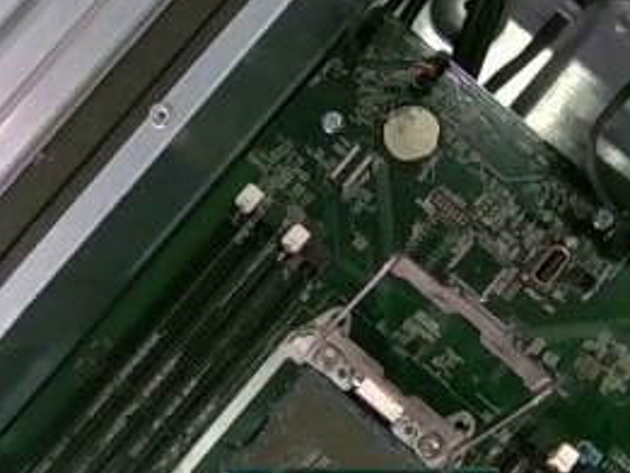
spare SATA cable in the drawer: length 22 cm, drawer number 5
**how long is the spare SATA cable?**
22 cm

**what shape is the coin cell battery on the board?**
It's round and flat, like a coin.

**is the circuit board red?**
No, it's green.

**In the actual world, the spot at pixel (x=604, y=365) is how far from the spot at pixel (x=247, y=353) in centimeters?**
The distance is about 12.4cm.

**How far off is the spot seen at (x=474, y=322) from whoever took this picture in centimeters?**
33.3cm or so.

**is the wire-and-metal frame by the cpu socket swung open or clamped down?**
It's swung open, off the socket.

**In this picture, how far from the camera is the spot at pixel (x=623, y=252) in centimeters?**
Close to 33.7cm.

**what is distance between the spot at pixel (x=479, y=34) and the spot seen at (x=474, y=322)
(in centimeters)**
About 10.6cm.

